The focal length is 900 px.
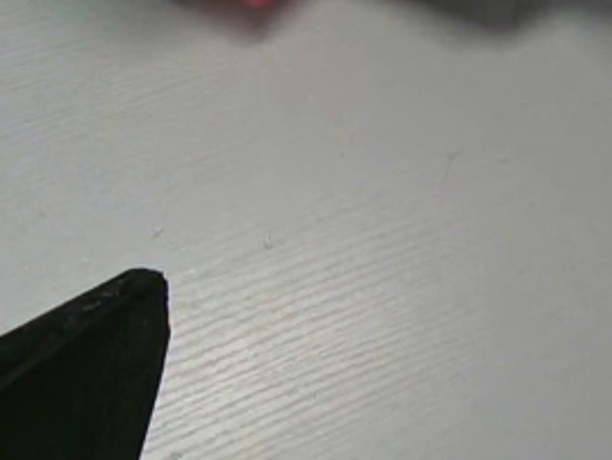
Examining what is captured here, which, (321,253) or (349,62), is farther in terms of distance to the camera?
(349,62)

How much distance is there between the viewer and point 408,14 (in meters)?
0.469

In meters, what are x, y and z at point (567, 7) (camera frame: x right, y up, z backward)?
(0.147, 0.125, -0.483)

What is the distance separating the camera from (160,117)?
16.88 inches

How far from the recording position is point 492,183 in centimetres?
43.0

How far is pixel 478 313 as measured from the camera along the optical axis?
401mm

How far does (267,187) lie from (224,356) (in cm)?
8.2

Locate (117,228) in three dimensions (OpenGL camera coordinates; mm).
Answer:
(-81, 1, -403)

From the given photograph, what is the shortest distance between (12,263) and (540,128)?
25.6cm

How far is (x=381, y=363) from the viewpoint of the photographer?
388 millimetres

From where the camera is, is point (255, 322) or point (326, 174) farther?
point (326, 174)

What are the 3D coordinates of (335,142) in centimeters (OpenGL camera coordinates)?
(1.5, 4.2, -43.2)

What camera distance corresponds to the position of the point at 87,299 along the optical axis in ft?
0.439

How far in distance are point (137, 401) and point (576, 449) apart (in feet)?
0.933

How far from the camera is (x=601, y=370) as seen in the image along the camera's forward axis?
1.296ft

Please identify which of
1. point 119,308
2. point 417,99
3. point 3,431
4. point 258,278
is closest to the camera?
point 3,431

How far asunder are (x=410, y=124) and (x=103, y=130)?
0.145 metres

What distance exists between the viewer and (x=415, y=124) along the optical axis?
1.444 feet

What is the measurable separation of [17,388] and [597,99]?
0.410 meters

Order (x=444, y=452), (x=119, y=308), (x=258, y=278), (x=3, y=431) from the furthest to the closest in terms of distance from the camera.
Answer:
(x=258, y=278), (x=444, y=452), (x=119, y=308), (x=3, y=431)

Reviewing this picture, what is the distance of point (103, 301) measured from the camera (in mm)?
131

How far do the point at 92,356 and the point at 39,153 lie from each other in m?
0.308
